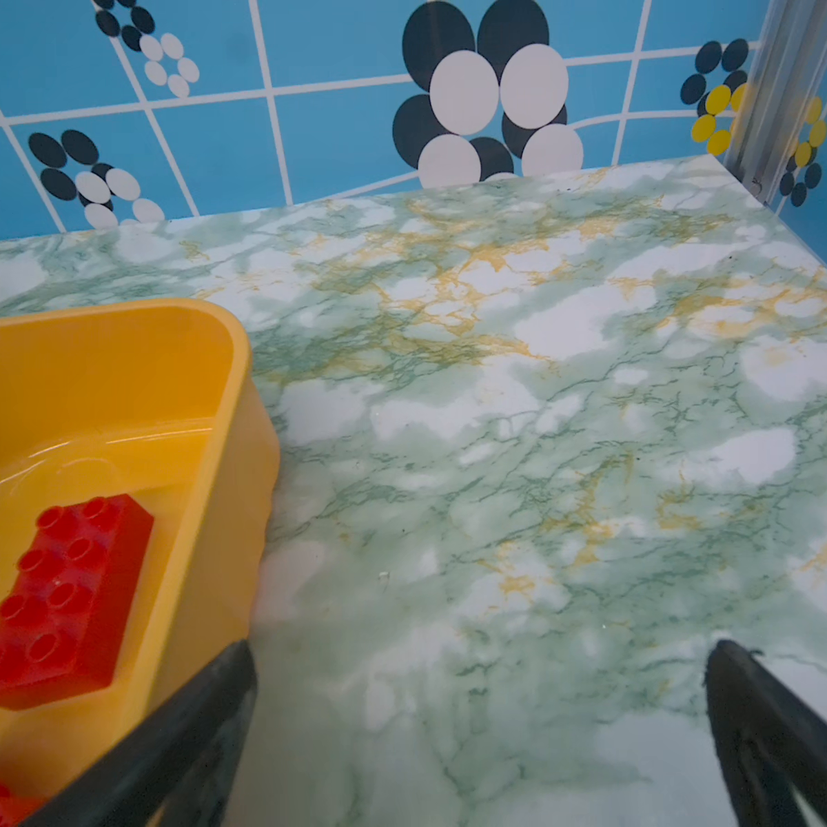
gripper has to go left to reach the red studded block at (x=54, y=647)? Yep
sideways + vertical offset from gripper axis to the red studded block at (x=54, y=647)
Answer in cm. Left by 13.3 centimeters / down by 4.4 centimeters
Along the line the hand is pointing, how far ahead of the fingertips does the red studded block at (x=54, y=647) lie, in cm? 3.8 centimeters
